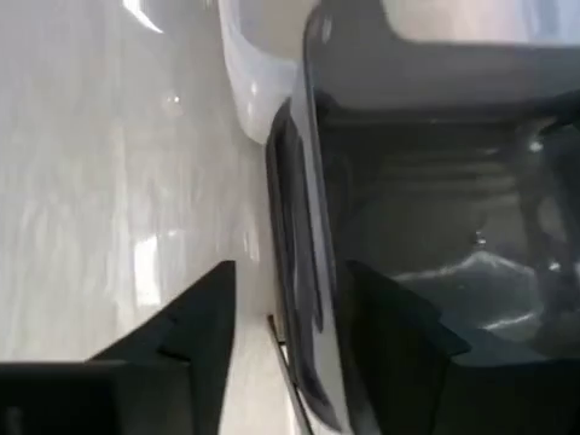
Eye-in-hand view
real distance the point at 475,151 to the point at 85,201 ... 30.6 cm
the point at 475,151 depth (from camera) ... 32.3 cm
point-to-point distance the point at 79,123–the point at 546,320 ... 38.7 cm
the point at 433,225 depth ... 30.9 cm
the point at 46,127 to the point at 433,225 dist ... 30.5 cm
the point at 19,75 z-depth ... 28.7 cm
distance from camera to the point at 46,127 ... 28.6 cm
